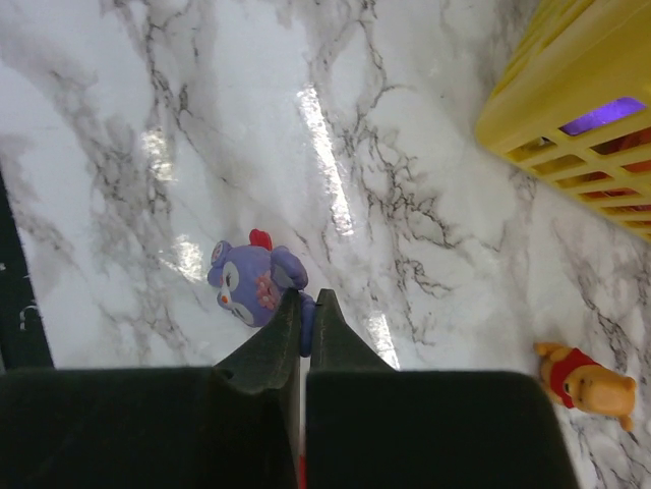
Q: How far away does the spot at pixel 24,182 sit from the point where this was shot? Reply in plain English.
A: In this image, the depth of the spot at pixel 24,182 is roughly 0.209 metres.
Q: How far away does the spot at pixel 421,271 sit from the point where this was shot? Reply in plain English.
A: In this image, the depth of the spot at pixel 421,271 is roughly 0.223 metres.
Q: How far away does the spot at pixel 214,335 sit from the point where this was shot? Reply in plain English.
A: In this image, the depth of the spot at pixel 214,335 is roughly 0.215 metres.
